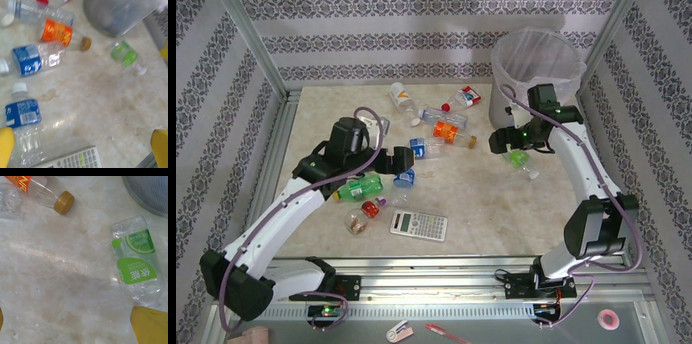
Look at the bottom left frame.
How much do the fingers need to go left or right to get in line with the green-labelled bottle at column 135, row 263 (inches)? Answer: 4.0 in right
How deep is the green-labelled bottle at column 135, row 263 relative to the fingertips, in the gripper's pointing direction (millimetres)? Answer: Approx. 110 mm
